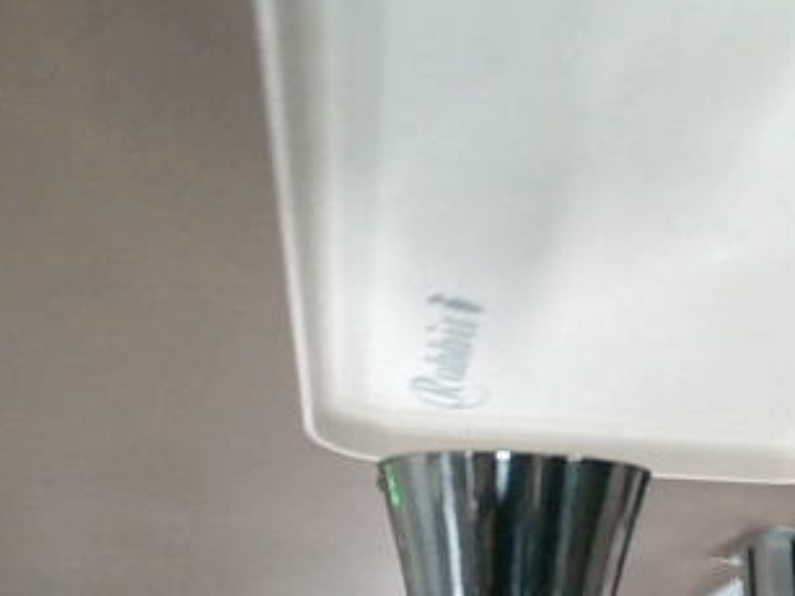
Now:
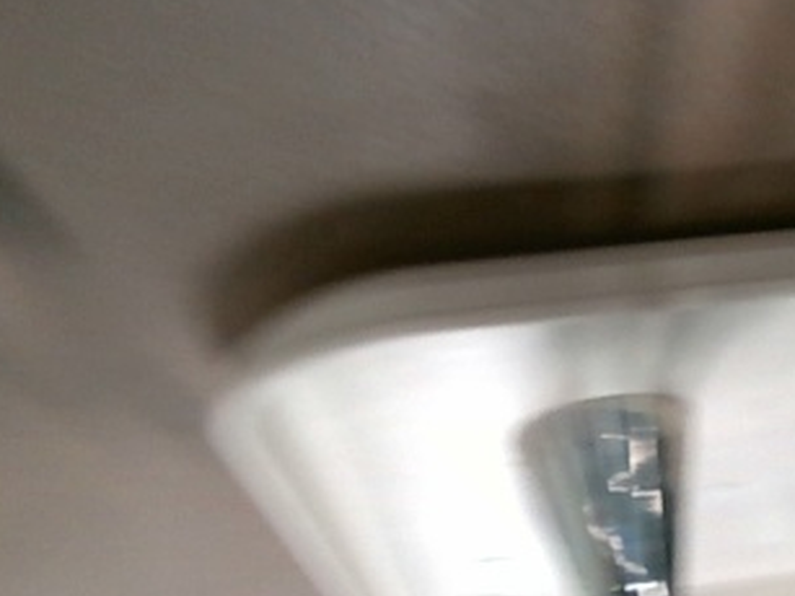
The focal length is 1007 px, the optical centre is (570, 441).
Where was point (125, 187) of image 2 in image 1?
out of view
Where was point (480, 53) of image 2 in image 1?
out of view
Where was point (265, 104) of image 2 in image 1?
out of view
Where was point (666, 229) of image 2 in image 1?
out of view
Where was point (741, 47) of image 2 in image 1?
out of view
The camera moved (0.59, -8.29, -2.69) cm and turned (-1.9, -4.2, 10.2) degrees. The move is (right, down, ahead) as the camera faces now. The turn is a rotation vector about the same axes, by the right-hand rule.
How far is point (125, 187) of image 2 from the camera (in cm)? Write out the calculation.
Same point in image 1: out of view, so can't triangulate
Depth by eye ≈ 12.0 cm
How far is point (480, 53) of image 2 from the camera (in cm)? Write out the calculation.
Same point in image 1: out of view, so can't triangulate
Depth by eye ≈ 10.7 cm
